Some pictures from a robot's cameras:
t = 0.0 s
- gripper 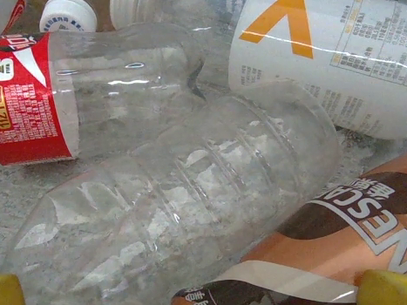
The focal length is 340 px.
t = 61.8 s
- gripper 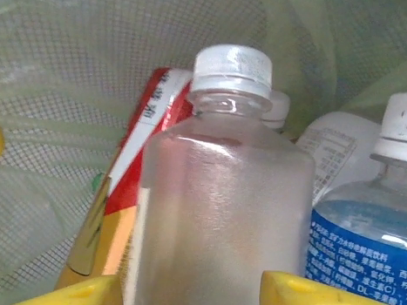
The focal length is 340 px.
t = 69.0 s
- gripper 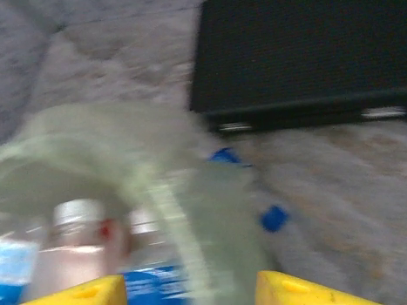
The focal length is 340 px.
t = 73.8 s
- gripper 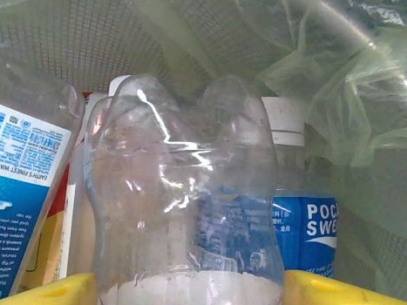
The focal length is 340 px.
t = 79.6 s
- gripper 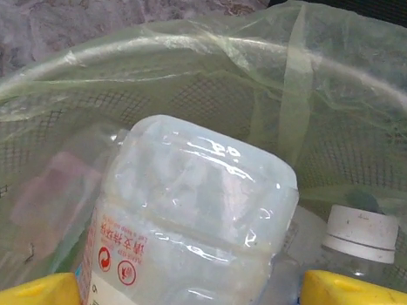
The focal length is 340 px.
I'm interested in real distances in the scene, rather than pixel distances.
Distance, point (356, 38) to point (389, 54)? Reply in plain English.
The vector from point (356, 38) to point (389, 54) has a length of 11mm.

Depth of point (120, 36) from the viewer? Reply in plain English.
Point (120, 36) lies at roughly 121mm from the camera.

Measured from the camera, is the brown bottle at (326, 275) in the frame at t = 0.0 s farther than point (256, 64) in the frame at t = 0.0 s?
No

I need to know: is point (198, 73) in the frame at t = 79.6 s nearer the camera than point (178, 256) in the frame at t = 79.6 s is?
No

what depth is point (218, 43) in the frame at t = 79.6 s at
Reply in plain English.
The distance from the camera to point (218, 43) in the frame at t = 79.6 s is 118mm.

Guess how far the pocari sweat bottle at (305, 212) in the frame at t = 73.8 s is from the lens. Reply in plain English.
The distance from the camera to the pocari sweat bottle at (305, 212) in the frame at t = 73.8 s is 129mm.

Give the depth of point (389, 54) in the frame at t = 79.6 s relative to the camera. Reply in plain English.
The camera's distance to point (389, 54) in the frame at t = 79.6 s comes out to 113mm.

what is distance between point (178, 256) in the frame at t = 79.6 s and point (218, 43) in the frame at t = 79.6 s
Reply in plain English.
A string stretched from point (178, 256) in the frame at t = 79.6 s to point (218, 43) in the frame at t = 79.6 s would measure 74mm.

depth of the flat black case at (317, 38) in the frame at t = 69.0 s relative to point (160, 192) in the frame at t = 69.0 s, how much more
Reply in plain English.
Along the optical axis, the flat black case at (317, 38) in the frame at t = 69.0 s lies beyond point (160, 192) in the frame at t = 69.0 s by 245mm.

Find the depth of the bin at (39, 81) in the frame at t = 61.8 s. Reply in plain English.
Along the camera's viewing axis, the bin at (39, 81) in the frame at t = 61.8 s is 149mm out.

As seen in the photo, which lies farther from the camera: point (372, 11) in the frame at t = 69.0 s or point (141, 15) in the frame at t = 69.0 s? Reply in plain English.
Comparing point (372, 11) in the frame at t = 69.0 s with point (141, 15) in the frame at t = 69.0 s, the object at greater depth is point (141, 15) in the frame at t = 69.0 s.

